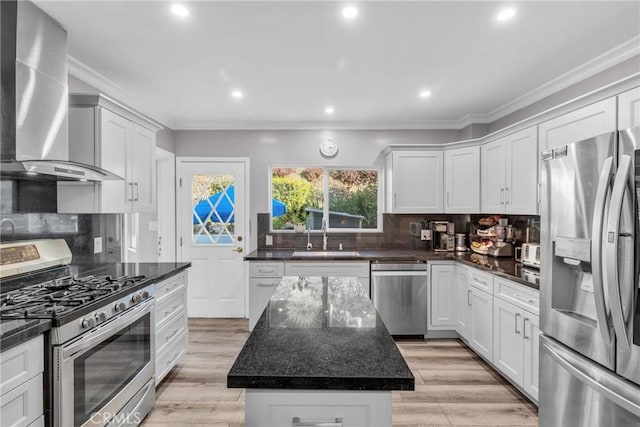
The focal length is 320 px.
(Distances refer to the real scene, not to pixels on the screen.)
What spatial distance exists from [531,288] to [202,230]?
365 cm

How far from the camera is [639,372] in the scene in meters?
1.34

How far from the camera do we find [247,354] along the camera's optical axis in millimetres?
1121

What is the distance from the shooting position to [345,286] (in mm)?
2109

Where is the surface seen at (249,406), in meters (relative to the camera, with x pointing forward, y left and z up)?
(1.00, 0.22, -0.60)

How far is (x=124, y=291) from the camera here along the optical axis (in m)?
1.89

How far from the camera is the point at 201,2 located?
5.77 feet

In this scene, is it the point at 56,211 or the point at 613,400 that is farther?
the point at 56,211

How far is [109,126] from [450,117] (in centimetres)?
359

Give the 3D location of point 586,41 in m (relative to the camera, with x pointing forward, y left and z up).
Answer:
(2.17, -1.79, 1.15)

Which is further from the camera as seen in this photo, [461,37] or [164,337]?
[164,337]

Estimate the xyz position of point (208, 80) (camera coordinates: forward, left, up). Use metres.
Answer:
(2.82, 0.97, 1.16)

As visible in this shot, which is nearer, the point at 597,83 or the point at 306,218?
the point at 597,83

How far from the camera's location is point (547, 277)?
6.05 feet

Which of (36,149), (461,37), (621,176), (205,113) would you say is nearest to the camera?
(621,176)

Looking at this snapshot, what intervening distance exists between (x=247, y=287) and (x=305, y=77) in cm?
273

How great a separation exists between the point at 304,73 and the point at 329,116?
1254 millimetres

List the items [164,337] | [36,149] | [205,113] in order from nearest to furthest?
[36,149]
[164,337]
[205,113]

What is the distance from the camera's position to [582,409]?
1.59 metres

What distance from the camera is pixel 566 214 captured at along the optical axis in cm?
170

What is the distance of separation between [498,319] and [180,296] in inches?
106

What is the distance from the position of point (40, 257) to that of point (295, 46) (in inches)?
86.5

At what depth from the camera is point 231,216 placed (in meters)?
4.29
